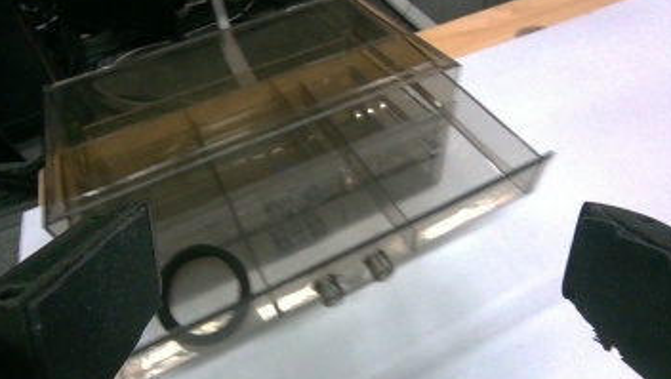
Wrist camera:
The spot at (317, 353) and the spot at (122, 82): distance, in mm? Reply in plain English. approx 222 mm
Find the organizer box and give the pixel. (283, 172)
